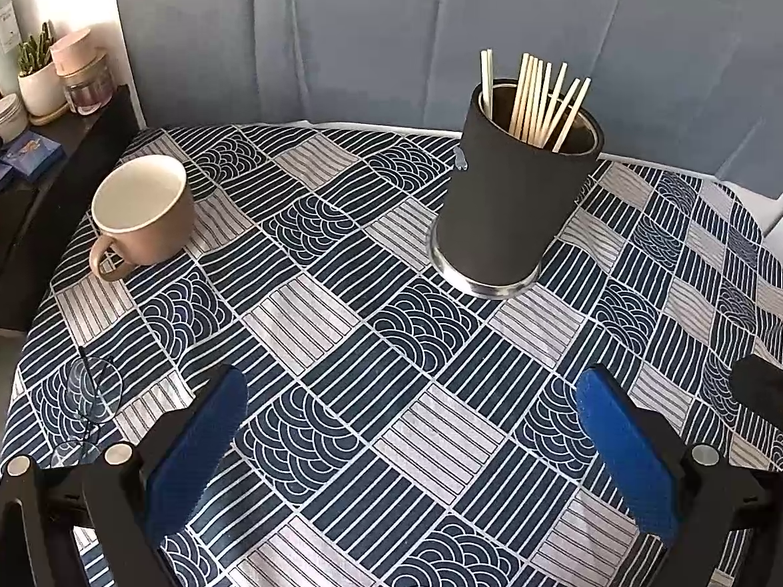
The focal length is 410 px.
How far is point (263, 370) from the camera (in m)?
0.30
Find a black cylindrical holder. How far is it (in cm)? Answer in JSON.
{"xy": [512, 192], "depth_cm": 28.8}
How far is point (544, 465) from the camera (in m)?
0.28
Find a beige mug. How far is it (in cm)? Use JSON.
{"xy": [142, 211], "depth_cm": 34.2}
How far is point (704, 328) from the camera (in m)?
0.38
